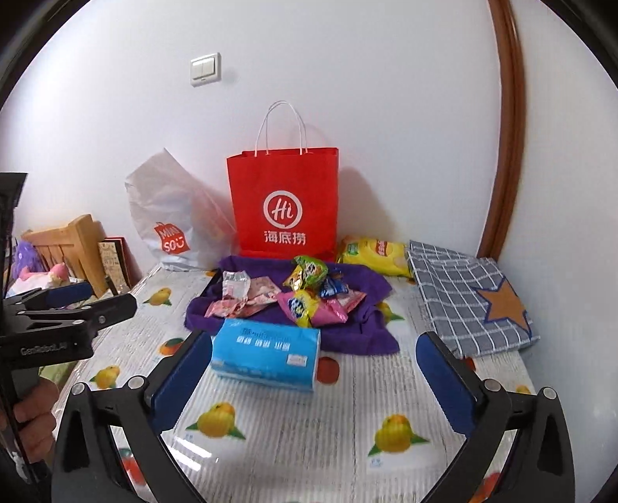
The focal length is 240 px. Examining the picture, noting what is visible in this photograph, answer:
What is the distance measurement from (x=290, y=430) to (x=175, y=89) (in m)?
0.812

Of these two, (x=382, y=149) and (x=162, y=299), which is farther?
(x=382, y=149)

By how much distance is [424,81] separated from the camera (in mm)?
428

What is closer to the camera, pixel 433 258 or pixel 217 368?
pixel 217 368

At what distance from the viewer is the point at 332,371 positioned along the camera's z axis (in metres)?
0.342

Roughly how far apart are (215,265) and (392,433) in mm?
528

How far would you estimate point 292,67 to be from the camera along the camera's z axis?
0.455 metres

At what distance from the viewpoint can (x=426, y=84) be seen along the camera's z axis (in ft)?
1.413

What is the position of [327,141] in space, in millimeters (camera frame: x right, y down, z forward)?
(44, -266, 540)

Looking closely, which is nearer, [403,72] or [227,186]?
[403,72]

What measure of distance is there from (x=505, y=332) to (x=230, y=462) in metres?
0.512

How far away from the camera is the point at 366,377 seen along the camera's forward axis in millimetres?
328

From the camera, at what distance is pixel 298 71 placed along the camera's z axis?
460mm

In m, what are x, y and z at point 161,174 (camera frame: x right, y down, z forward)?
(-0.312, -0.165, 0.423)

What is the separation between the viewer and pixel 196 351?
0.302 ft

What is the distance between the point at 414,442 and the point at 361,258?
0.403 m

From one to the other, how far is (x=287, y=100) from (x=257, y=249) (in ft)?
1.217

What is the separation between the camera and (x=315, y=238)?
0.521 metres

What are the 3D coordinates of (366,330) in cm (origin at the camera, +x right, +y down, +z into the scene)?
(9.6, 13.2, 38.0)

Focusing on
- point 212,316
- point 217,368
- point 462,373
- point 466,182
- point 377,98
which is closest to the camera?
point 462,373

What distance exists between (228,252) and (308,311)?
297mm

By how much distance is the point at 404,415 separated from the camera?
264 millimetres

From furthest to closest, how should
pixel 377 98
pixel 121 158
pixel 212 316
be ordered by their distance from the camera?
1. pixel 121 158
2. pixel 377 98
3. pixel 212 316
